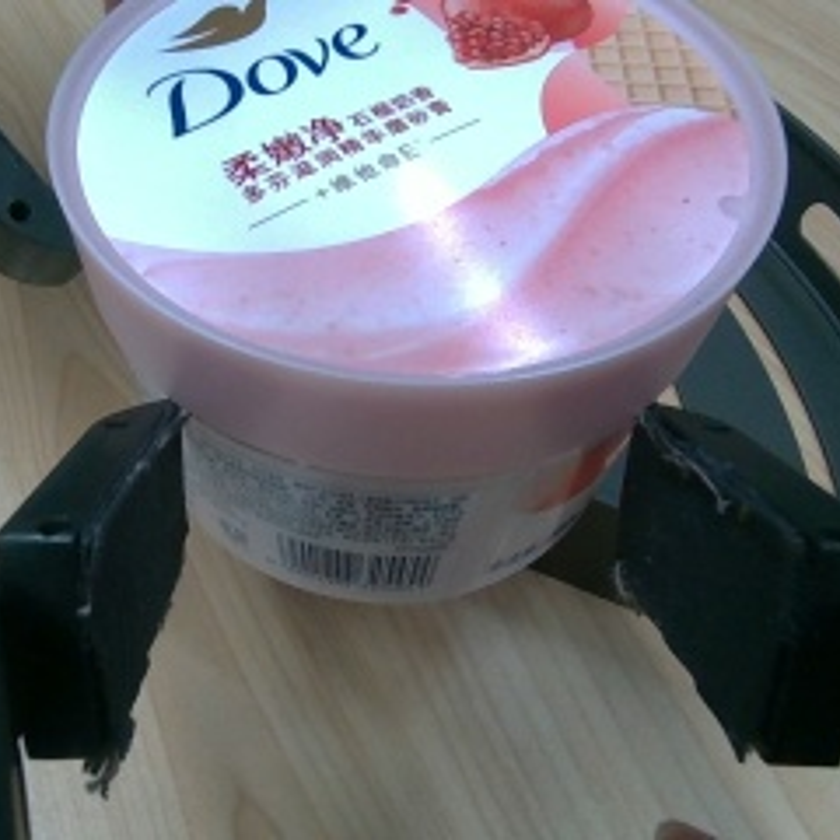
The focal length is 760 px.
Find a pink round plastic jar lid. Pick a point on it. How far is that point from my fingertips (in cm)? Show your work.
Where the fingertips would meet: at (388, 463), depth ≈ 11.2 cm
Pink round plastic jar lid: at (418, 201), depth ≈ 7.8 cm
Forward = object depth - fingertip depth = 7.8 - 11.2 = -3.4 cm
Right of the fingertips ≈ 0.0 cm
Down from the fingertips ≈ -2.9 cm
Distance = √(forward² + right² + down²) = √((-3.4)² + 0.0² + (-2.9)²) = 4.5 cm
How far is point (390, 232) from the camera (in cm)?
7.6
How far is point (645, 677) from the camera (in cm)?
18.4
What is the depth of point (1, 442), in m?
0.203
